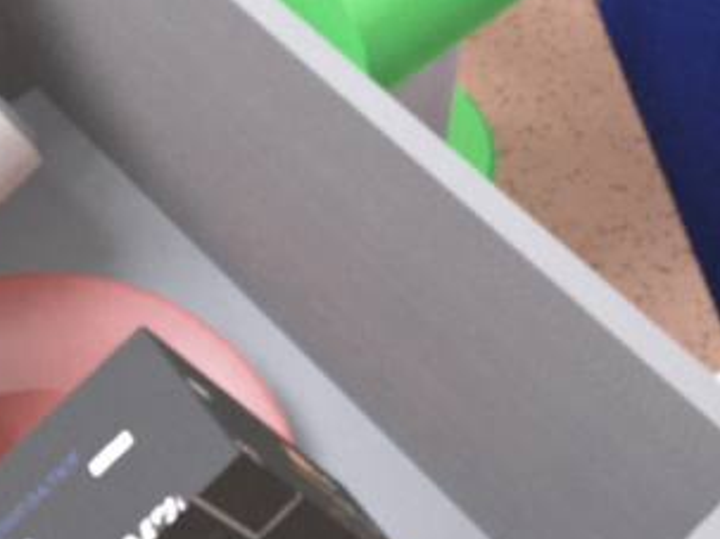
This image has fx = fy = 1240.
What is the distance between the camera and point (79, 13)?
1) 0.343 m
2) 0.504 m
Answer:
2
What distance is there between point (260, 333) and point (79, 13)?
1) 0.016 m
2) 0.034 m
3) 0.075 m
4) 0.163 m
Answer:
4
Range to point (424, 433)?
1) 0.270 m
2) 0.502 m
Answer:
2
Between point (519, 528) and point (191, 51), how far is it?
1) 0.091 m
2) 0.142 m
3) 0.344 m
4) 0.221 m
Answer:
4
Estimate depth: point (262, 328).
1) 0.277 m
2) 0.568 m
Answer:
2
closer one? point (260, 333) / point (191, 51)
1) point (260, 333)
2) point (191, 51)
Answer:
2
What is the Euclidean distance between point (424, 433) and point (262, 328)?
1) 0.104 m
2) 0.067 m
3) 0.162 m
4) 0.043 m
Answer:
1
